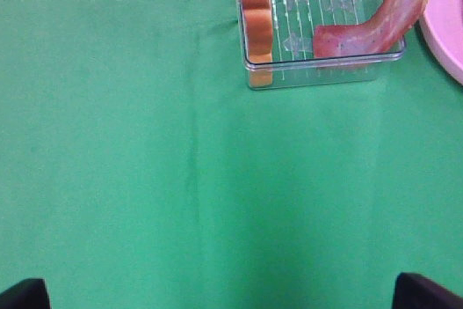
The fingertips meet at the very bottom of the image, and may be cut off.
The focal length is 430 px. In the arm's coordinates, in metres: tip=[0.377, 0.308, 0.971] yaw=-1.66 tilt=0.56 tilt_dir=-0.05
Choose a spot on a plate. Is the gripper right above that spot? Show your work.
Plate: at (444, 17)
Where the gripper would land: (221, 288)
Error right in the picture ≈ 0.206 m
Error up in the picture ≈ 0.247 m
Picture right, in the arm's axes = (cos(yaw), sin(yaw)) = (cos(-1.66), sin(-1.66)) = (-0.089, -0.996)
Picture up, in the arm's axes = (-sin(yaw), cos(yaw)) = (0.996, -0.089)
Move = error right * picture right + error up * picture up = 0.206 * (-0.089, -0.996) + 0.247 * (0.996, -0.089) = (0.228, -0.227) m
Goal = tip + move = (0.377, 0.308) + (0.228, -0.227) = (0.605, 0.081) m
Distance to move = sqrt(0.228^2 + (-0.227)^2) = 0.322 m
Lined up (within 0.02 m)? 0.322 >= 0.02, so no
